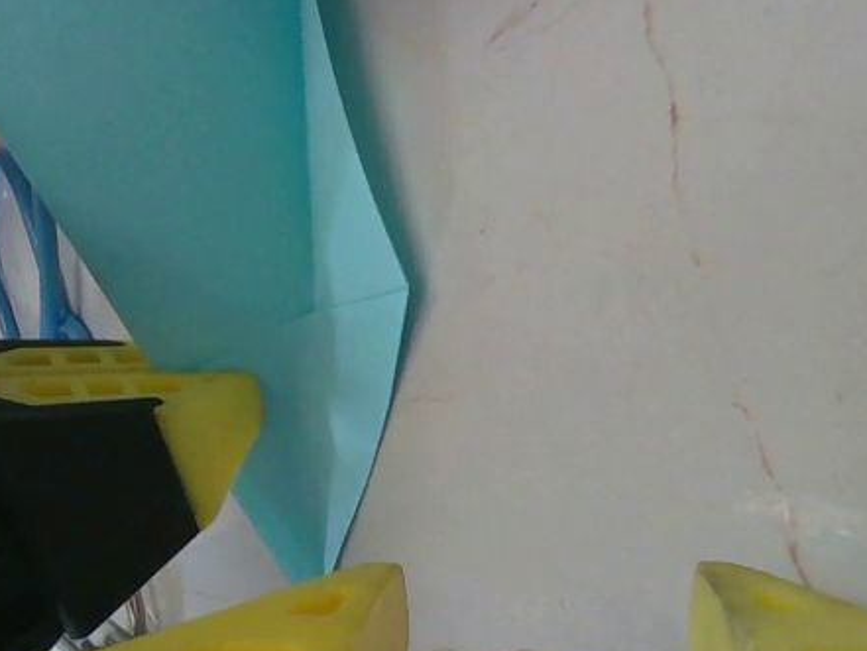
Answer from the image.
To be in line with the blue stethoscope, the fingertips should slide 24 centimeters to the left.
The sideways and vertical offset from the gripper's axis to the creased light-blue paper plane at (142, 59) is 9 centimeters to the left and 5 centimeters up.
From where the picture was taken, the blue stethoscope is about 38 centimeters away.
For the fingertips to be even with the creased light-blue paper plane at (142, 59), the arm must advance 11 centimeters.
